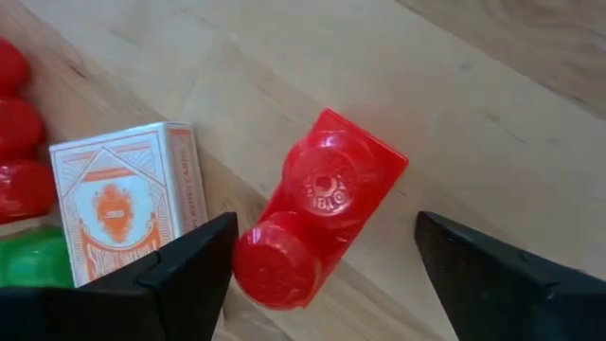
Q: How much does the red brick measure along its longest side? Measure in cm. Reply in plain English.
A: 6.2cm end to end.
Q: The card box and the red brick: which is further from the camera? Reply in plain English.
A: Farther: the card box
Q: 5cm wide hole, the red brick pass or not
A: Yes.
